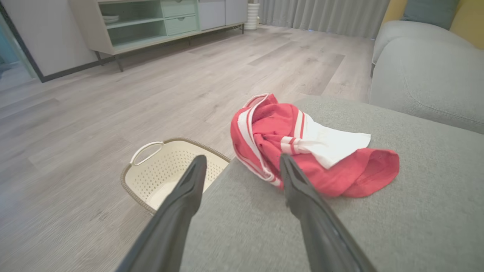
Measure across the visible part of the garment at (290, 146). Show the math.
True span ≈ 19.8 cm
Endpoints: (231, 122), (385, 186)
Span in the image = √((385 - 231)² + (186 - 122)²) = 167 px
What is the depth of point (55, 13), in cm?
122.8
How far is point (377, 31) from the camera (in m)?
2.674
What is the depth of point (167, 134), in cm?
87.7
